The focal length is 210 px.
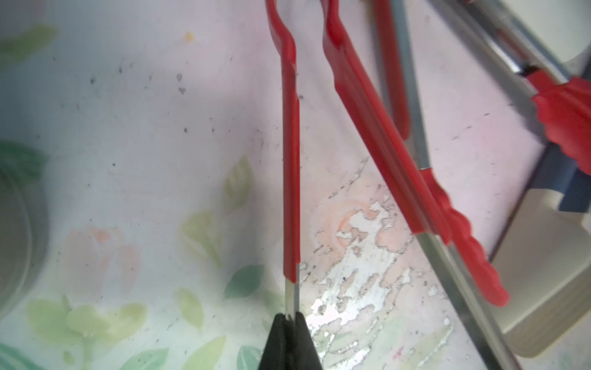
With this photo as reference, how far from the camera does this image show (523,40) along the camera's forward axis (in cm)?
11.8

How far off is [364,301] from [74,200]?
0.567ft

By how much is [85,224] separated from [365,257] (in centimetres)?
15.8

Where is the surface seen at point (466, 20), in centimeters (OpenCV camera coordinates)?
(10.7, -10.0, 12.4)

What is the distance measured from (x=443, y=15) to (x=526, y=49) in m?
0.05

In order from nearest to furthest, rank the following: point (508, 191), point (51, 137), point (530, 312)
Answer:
point (51, 137), point (530, 312), point (508, 191)

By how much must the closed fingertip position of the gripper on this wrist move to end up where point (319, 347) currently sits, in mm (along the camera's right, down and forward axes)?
(19, 39, 37)

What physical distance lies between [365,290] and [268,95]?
5.05 inches

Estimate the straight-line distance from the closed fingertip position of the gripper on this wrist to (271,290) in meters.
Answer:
0.03

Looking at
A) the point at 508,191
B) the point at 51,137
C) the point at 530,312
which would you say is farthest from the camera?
the point at 508,191

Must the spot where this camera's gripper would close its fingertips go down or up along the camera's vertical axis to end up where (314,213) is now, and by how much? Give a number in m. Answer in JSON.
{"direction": "up", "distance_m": 0.042}

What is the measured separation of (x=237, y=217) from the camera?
0.388ft

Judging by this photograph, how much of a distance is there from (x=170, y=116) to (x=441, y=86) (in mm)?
166

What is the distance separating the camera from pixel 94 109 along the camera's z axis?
0.338 feet

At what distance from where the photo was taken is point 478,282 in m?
0.11

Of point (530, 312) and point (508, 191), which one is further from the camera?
point (508, 191)

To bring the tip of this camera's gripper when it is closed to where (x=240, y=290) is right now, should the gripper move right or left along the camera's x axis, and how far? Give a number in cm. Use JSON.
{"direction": "left", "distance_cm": 2.8}

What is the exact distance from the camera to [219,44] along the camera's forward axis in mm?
111

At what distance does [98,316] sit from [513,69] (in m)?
0.27

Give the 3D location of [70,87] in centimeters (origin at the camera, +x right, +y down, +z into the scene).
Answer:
(-10.7, -5.1, 10.1)

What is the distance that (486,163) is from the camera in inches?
5.76

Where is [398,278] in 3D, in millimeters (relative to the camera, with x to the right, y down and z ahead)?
(74, 50, 139)

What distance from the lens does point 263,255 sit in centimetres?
12.2

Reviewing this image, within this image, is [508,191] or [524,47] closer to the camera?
[524,47]

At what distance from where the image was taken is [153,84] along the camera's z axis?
10.7cm

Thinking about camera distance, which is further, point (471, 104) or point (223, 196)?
point (471, 104)

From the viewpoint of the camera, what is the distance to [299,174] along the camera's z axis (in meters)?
0.12
